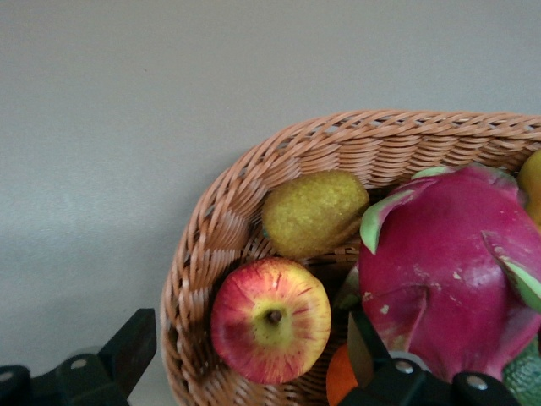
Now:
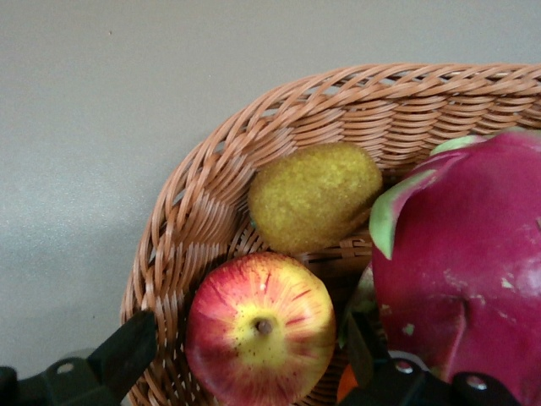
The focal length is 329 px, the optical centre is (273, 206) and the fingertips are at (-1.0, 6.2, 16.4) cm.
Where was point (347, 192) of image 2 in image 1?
[341, 210]
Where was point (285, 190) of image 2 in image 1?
[293, 208]
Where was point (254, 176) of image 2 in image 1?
[266, 195]
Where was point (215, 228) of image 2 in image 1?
[233, 237]
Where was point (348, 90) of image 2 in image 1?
[344, 130]
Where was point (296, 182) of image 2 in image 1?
[301, 202]
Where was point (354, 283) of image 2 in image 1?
[342, 279]
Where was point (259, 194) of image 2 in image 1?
[271, 211]
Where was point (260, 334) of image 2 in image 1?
[272, 322]
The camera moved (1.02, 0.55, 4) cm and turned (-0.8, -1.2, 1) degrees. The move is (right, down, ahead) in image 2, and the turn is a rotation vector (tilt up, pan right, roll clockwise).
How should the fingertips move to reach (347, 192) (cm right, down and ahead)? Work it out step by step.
Same point in image 1: (341, 210)
Lens distortion: small
With the camera's turn undone = (341, 210) rotated by (0.8, 1.2, -1) degrees = (348, 204)
Shift in y = 204 - 192 = 12 px
Pixels from centre = 204 - 206 = -2 px
Depth = (focal length * move down - pixels from centre * move ahead) / shift = (329 * 0.55 - (-2) * 4) / 12 = (180.95 - (-8)) / 12 = 188.95 / 12 = 15.7 cm
Right of the camera = (x - centre x) * depth / focal length = (347 - 273) * 15.7 / 329 = 3.5 cm
Down from the camera = (y - centre y) * depth / focal length = (192 - 206) * 15.7 / 329 = -0.7 cm
From the fingertips = (right, down, depth) - fingertips = (3.5, -0.7, 15.7) - (-1.0, 6.2, 16.4) = (4.5, -6.9, -0.7) cm
Between the fingers? no
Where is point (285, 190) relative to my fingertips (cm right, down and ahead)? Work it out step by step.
Same point in image 1: (293, 208)
Lens distortion: small
With the camera's turn undone = (293, 208) rotated by (0.8, 1.2, -1) degrees = (300, 203)
Shift in x = 300 - 285 = 15 px
Pixels from centre = 300 - 273 = 27 px
Depth = (focal length * move right - pixels from centre * move ahead) / shift = (329 * 1.02 - 27 * 4) / 15 = (335.58 - 108) / 15 = 227.58 / 15 = 15.2 cm
Right of the camera = (x - centre x) * depth / focal length = (285 - 273) * 15.2 / 329 = 0.6 cm
Down from the camera = (y - centre y) * depth / focal length = (190 - 206) * 15.2 / 329 = -0.7 cm
From the fingertips = (right, down, depth) - fingertips = (0.6, -0.7, 15.2) - (-1.0, 6.2, 16.4) = (1.6, -6.9, -1.2) cm
Between the fingers? no
